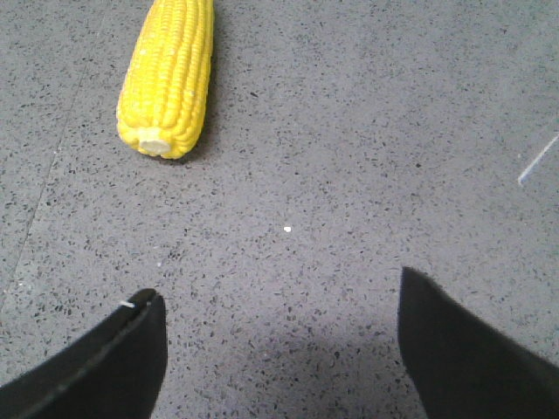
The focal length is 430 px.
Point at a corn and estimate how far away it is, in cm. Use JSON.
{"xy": [162, 100], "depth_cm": 24.7}
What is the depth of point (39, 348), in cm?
21.6
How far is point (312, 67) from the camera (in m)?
0.332
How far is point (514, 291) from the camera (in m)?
0.247
